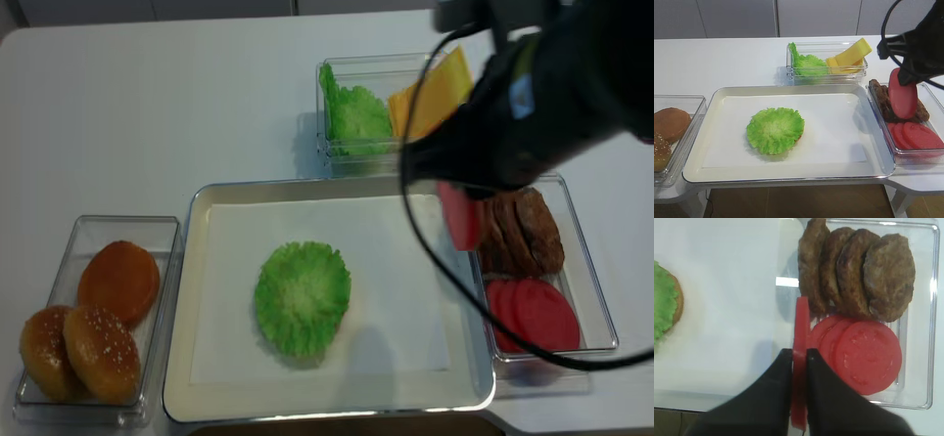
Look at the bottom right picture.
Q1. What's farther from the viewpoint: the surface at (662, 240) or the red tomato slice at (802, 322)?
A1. the surface at (662, 240)

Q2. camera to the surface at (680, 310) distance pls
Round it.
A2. 27 centimetres

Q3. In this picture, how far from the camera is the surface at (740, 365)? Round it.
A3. 28 centimetres

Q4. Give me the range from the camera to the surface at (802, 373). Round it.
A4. 11 centimetres

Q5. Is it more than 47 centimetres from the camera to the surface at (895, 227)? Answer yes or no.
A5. no

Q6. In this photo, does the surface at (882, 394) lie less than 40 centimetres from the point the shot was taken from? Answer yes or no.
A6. yes

